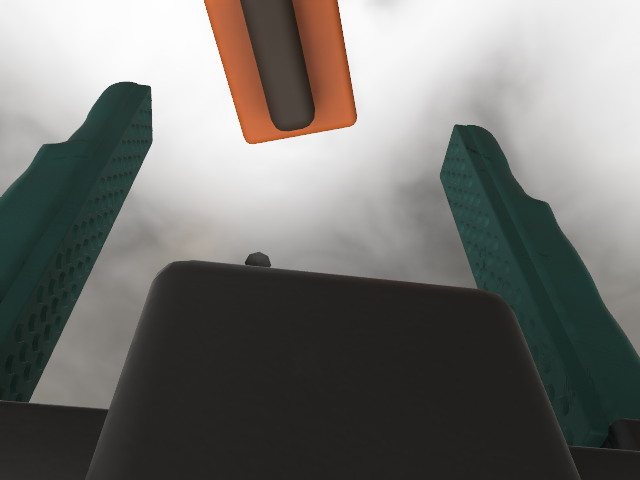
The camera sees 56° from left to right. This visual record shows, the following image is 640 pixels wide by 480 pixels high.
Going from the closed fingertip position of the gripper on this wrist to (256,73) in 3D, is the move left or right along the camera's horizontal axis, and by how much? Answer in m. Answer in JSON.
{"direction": "left", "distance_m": 0.021}

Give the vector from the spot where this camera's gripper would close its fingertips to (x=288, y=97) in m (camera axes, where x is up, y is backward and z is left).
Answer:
(0.025, -0.064, 0.007)

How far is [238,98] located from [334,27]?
0.159 feet

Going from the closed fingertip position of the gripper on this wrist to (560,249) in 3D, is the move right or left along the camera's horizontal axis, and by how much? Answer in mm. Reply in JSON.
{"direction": "right", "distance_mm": 52}

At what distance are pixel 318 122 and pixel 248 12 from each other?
0.188ft

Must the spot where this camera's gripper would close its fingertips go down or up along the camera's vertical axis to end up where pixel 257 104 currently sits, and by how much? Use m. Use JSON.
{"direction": "up", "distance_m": 0.027}

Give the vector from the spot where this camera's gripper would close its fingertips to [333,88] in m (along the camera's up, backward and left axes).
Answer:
(0.032, -0.080, -0.010)

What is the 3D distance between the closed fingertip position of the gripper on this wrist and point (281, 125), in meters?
0.07

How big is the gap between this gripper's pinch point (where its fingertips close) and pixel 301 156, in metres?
0.11

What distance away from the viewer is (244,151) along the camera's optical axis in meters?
0.27

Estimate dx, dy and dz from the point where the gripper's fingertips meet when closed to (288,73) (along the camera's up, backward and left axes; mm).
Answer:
(32, -58, 7)

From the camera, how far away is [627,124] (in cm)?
26.5

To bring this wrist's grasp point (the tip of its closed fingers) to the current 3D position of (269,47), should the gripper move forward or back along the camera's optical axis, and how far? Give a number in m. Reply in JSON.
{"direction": "forward", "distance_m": 0.053}

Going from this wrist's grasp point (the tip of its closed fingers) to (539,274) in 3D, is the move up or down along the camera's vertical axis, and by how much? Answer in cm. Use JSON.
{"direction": "down", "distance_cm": 3.6}

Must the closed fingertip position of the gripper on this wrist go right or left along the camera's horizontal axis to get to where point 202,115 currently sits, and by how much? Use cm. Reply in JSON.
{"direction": "left", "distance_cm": 4.6}

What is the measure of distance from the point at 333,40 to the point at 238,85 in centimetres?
4.2

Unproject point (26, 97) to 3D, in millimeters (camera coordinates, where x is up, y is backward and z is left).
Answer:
(60, -255, 124)

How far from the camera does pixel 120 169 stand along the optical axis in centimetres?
13.3

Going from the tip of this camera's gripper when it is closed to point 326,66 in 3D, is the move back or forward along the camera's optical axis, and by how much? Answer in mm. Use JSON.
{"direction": "forward", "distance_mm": 74}

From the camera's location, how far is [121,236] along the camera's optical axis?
0.30m
